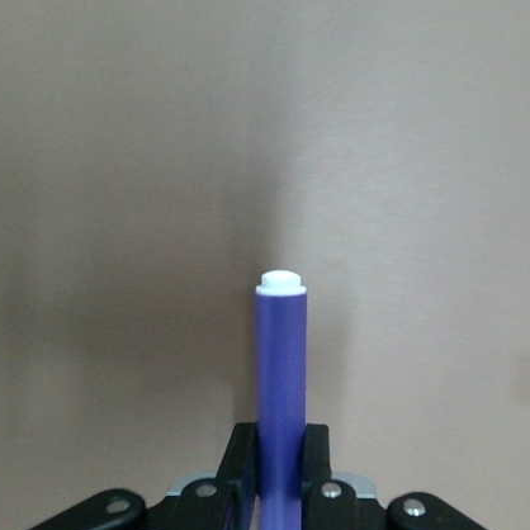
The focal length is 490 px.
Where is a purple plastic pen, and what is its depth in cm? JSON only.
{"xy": [279, 378], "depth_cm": 14.7}
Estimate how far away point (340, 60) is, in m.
0.195
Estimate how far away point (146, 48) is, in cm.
18.9
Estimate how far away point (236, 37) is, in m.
0.191
